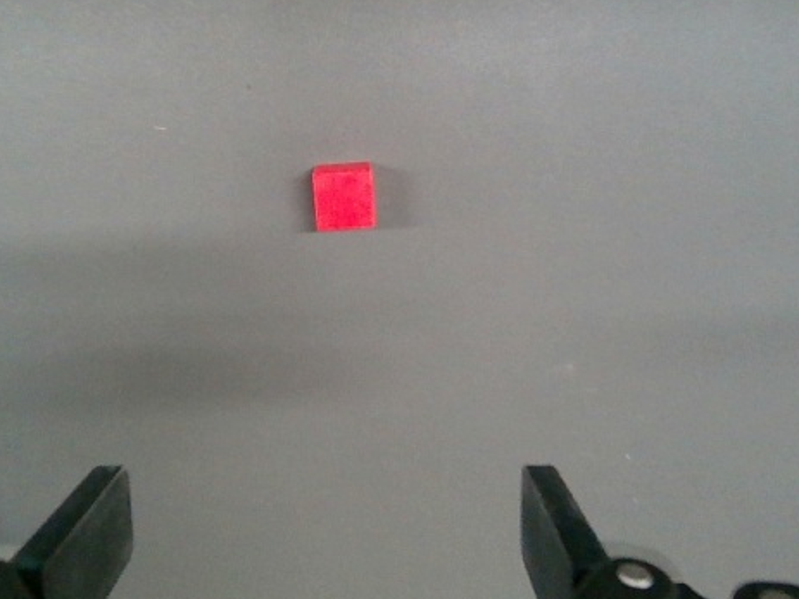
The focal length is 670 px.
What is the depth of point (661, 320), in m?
0.46
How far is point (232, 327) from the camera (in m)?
0.46
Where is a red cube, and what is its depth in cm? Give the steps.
Position in the image: (342, 187)
Endpoints: (342, 165), (346, 229)
Apparent size = √((346 - 342)² + (229 - 165)²) = 64 px
Real size ≈ 3.8 cm
Distance from the camera = focal length · real size / apparent size = 670 · 3.8 / 64 = 39.8 cm
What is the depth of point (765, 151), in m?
0.43
